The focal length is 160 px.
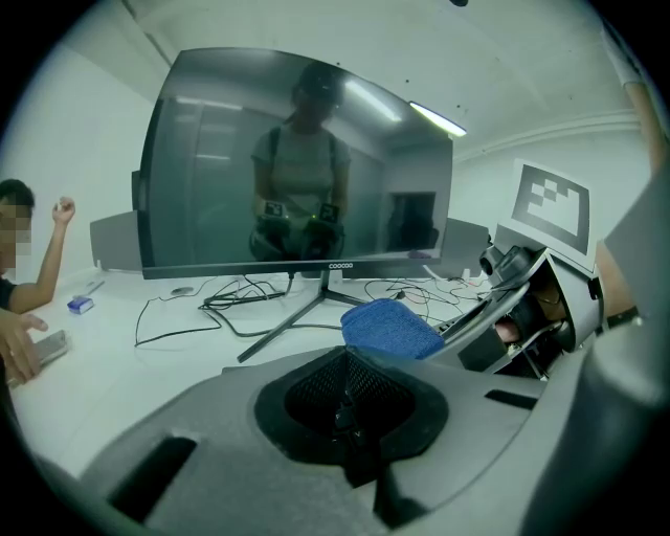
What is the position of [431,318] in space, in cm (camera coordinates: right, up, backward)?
(19.6, -11.0, -30.1)

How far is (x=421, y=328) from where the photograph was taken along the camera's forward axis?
0.125m

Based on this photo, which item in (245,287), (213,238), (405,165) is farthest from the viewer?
(245,287)

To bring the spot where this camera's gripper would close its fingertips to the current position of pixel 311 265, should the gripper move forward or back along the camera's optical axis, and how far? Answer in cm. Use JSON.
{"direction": "forward", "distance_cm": 13.1}

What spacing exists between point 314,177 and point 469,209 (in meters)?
3.764

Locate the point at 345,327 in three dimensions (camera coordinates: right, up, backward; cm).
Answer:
(0.6, -6.0, -15.1)

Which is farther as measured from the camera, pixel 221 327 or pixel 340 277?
pixel 340 277

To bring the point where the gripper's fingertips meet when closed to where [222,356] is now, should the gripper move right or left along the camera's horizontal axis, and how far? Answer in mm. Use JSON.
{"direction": "left", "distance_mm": 167}

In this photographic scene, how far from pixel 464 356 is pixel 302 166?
0.874 ft

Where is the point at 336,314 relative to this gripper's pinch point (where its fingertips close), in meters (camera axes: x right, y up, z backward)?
(-0.014, -0.038, -0.188)

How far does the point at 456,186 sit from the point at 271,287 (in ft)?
13.629

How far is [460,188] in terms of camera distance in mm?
2769

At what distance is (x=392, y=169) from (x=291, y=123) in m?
0.188

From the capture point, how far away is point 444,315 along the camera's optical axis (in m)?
0.313

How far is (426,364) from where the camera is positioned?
0.068m

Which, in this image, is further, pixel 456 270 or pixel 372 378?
pixel 456 270

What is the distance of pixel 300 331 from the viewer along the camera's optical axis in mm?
241

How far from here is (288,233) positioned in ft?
0.715

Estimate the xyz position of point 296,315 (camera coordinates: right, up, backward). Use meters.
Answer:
(-0.074, -0.084, -0.262)

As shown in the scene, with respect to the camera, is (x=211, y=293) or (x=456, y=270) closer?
(x=211, y=293)

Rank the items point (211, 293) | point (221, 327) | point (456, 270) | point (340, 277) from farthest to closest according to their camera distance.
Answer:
1. point (456, 270)
2. point (340, 277)
3. point (211, 293)
4. point (221, 327)

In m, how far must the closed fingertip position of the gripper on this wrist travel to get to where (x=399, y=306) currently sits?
0.066

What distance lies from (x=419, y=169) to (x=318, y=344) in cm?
38.7

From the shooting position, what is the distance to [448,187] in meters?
0.338

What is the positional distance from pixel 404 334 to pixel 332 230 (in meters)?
0.181

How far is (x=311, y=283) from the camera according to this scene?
453 millimetres

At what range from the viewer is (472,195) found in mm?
2489
